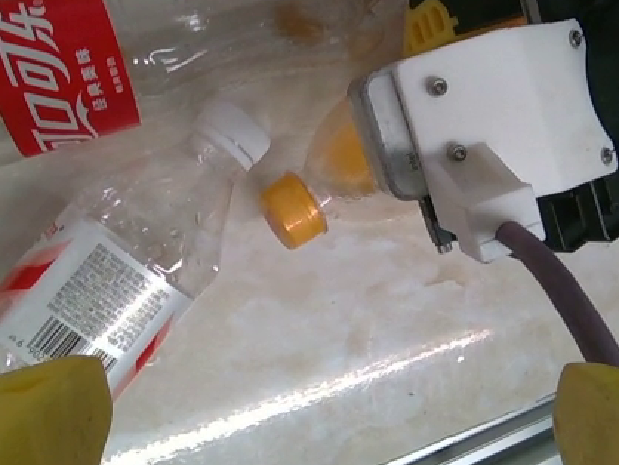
Operator: Where should a text box go to avoid covering the red-labelled cola bottle at (57, 65), left or right?
Robot: right
Operator: In the camera view, which side of the white-capped bottle at (110, 265), right or left, faces away from the gripper?
Robot: left
Operator: Would it be wrong to say the gripper is to the right of the red-labelled cola bottle at (57, 65) in the wrist camera image?
Robot: no
